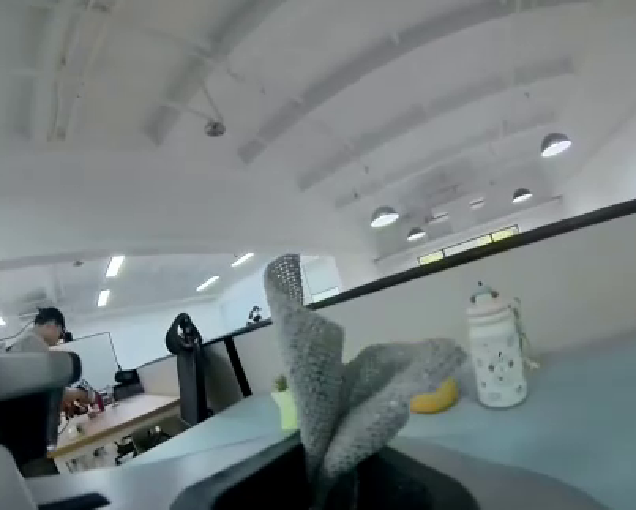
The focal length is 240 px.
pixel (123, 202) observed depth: 218.6 cm.
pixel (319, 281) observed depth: 569.1 cm.
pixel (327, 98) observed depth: 300.3 cm.
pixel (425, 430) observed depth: 27.9 cm.
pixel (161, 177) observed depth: 262.7 cm.
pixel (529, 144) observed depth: 383.7 cm.
